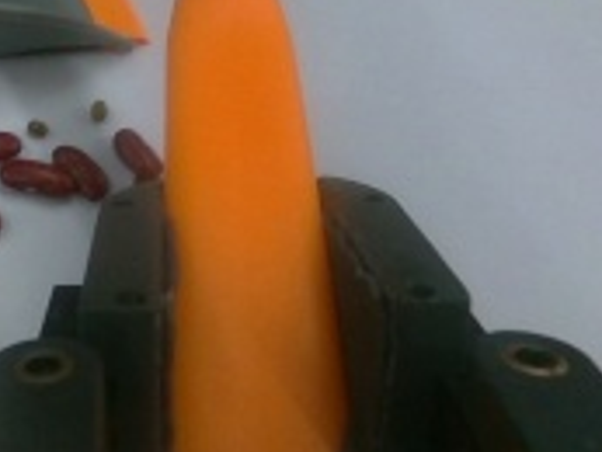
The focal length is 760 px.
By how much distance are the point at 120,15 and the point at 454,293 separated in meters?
0.163

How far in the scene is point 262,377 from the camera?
0.276 ft

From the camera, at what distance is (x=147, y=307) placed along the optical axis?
0.075 meters

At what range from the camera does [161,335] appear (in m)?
0.076

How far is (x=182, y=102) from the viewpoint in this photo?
3.89 inches

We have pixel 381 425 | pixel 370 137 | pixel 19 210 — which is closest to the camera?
pixel 381 425

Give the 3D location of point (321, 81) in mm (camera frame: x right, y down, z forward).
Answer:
(5, -42, 225)

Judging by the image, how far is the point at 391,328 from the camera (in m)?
0.077

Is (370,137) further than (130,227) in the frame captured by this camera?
Yes

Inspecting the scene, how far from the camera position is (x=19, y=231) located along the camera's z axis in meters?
0.165

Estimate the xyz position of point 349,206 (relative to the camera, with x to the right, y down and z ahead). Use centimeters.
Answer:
(0.6, -0.3, 9.9)

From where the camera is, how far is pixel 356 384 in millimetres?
85

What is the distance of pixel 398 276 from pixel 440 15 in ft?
0.650

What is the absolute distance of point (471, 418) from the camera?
0.236 ft

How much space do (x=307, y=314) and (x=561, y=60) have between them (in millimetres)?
206

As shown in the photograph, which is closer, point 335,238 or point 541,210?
point 335,238

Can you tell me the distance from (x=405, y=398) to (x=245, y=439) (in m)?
0.017

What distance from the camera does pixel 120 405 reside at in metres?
0.075

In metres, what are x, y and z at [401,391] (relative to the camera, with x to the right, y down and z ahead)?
(0.010, 0.016, 0.079)

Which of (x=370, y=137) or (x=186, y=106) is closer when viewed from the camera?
(x=186, y=106)

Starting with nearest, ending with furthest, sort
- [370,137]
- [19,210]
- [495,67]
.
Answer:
[19,210] → [370,137] → [495,67]

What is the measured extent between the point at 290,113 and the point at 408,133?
0.425 ft

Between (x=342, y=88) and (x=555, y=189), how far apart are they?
0.216ft
